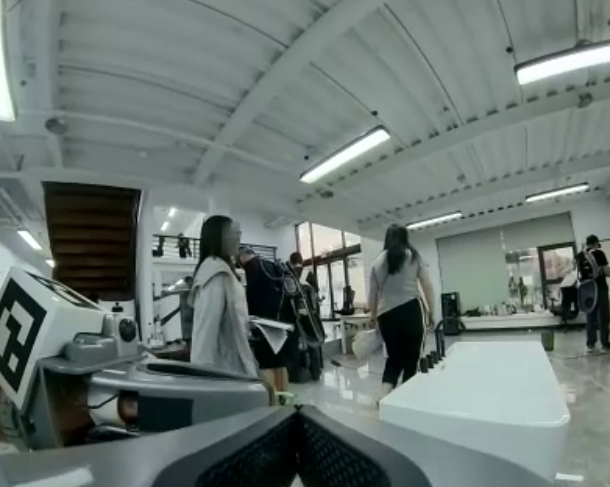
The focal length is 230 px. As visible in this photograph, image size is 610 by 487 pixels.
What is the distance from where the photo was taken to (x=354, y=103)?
2.161 m

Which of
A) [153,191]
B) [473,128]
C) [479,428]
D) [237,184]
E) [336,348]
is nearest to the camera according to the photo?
[479,428]

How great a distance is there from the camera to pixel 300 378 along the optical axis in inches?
106.38

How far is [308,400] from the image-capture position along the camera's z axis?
2051 millimetres

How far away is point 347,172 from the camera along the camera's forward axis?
339.7 cm

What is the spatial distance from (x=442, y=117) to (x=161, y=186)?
3.271 metres

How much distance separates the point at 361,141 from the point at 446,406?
2214 millimetres

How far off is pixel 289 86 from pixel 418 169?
224.7cm

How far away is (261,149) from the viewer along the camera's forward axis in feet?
9.022

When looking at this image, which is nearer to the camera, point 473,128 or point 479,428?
point 479,428

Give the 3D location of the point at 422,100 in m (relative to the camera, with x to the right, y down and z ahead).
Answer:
(1.097, -1.421, 2.075)

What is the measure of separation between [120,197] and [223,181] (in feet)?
4.930

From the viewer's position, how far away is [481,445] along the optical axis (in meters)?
0.477

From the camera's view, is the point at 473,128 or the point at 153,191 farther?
the point at 153,191

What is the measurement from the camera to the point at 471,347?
1504mm

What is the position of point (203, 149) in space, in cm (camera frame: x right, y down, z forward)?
(-112.7, -110.4, 257.4)

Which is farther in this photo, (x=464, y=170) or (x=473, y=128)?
(x=464, y=170)

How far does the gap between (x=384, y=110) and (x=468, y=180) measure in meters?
2.274

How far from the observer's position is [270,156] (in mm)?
2911

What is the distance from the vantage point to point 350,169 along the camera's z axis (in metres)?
3.300

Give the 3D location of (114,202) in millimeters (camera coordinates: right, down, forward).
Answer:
(-2671, -716, 2884)

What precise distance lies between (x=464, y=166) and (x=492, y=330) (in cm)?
380.1

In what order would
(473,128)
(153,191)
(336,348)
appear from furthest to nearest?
1. (336,348)
2. (153,191)
3. (473,128)
